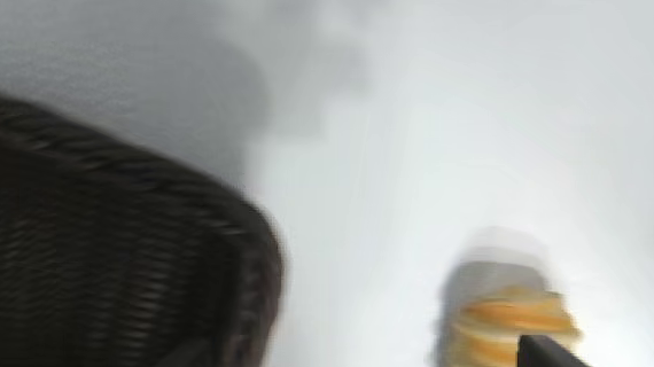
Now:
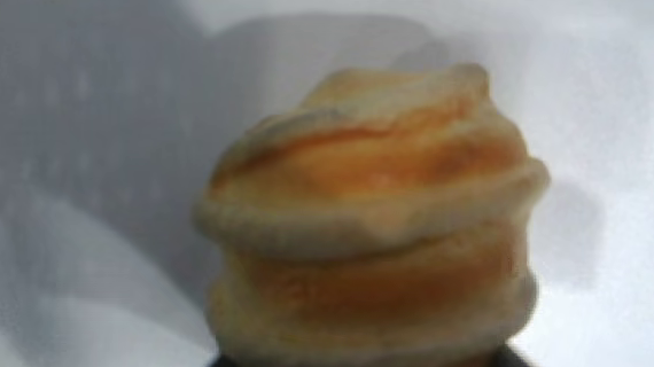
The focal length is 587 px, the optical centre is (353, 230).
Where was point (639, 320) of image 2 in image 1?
out of view
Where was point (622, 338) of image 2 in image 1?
out of view
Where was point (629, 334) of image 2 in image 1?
out of view
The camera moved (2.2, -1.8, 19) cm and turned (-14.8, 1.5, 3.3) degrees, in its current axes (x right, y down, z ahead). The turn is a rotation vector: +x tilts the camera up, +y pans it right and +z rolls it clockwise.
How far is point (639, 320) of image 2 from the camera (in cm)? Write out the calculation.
Match in image 1: out of view, so can't triangulate
Estimated depth ≈ 16.9 cm
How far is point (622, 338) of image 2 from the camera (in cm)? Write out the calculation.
Match in image 1: out of view, so can't triangulate
Estimated depth ≈ 17.1 cm
